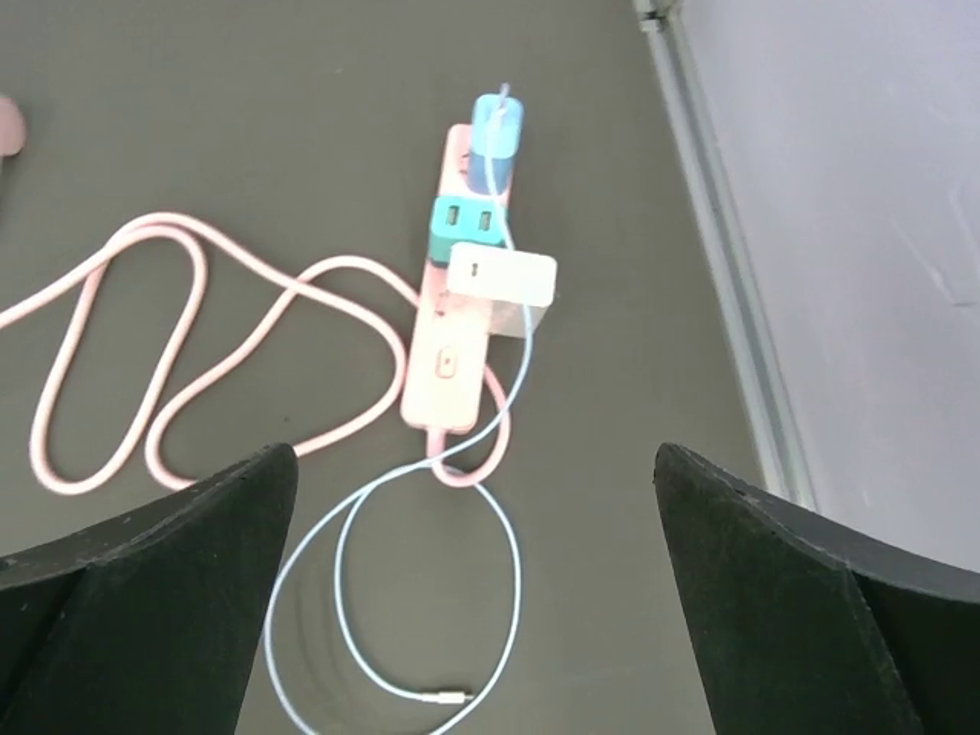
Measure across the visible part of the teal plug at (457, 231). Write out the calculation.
Physical span ≈ 3.9 cm
Edge pixels: (431, 231), (501, 231)
Apparent span = 501 - 431 = 70 px
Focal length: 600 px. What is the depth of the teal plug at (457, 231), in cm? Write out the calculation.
Distance = focal length * physical span / apparent span = 600 * 3.9 / 70 = 33.4 cm
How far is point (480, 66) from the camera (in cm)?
44.2
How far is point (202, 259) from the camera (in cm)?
38.9
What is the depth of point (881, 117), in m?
0.311
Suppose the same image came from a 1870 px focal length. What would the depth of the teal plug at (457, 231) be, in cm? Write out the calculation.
Distance = focal length * physical span / apparent span = 1870 * 3.9 / 70 = 104.2 cm
